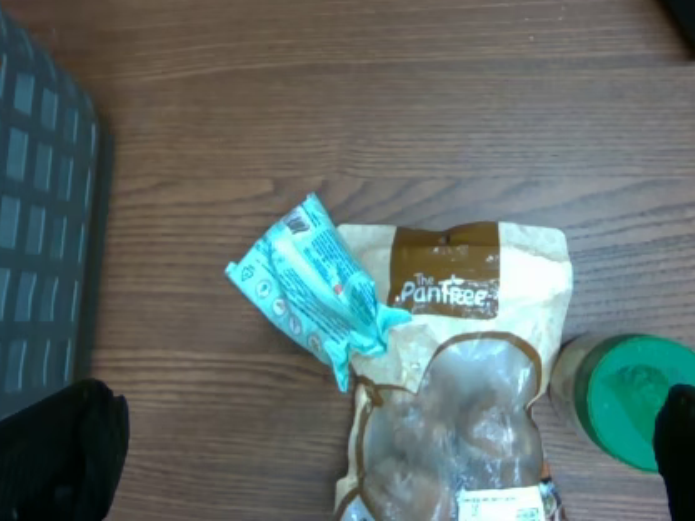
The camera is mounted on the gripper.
Image-space vertical direction of the ribbed green lid at pixel (635, 363) relative to the snack pouch at pixel (447, 461): up or down?
Answer: up
If the robot moves its gripper to the left, does the gripper head toward the ribbed green lid at pixel (635, 363)? Reply YES or NO.
Answer: NO
Considering the location of the snack pouch at pixel (447, 461), what displacement along the camera's left/right, up/down and forward/back would the mint-green packet at pixel (299, 277) need to reach it? A rough figure will do.
Answer: right: 88 mm / down: 103 mm / back: 27 mm
